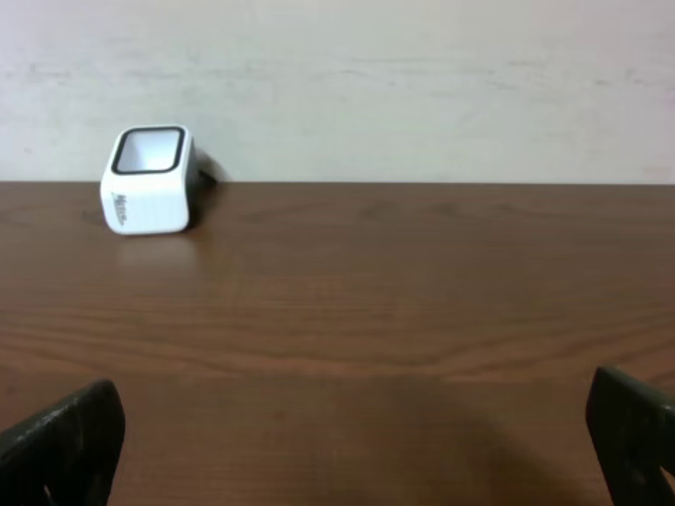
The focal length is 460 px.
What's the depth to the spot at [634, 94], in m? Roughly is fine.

0.53 meters.

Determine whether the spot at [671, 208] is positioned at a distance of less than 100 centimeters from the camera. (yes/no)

Yes.

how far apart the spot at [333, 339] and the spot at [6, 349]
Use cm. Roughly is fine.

25 centimeters.

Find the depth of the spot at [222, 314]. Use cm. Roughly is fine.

38 centimeters.

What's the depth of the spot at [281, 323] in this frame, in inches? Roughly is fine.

15 inches.

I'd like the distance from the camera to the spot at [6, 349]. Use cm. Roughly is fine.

35 centimeters.

